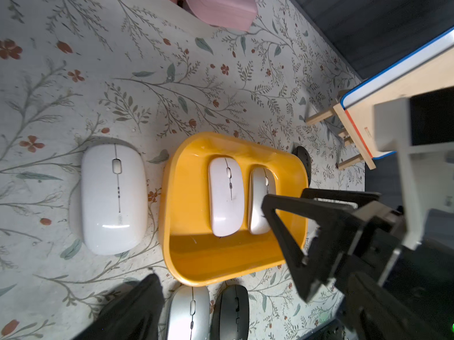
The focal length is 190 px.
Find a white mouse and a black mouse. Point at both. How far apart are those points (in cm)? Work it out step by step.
White mouse: pixel (114, 191), depth ≈ 19.3 cm
Black mouse: pixel (231, 314), depth ≈ 28.3 cm
Difference across the image ≈ 20.6 cm
Depth difference = 28.3 − 19.3 = 9.0 cm
Straight-line distance = √(difference across the image² + depth difference²) = √(20.6² + 9.0²) = 22.5 cm
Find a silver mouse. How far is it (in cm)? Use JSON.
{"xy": [262, 179], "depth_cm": 33.3}
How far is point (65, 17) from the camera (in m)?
0.197
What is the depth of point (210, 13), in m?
0.213
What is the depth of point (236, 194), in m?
0.289
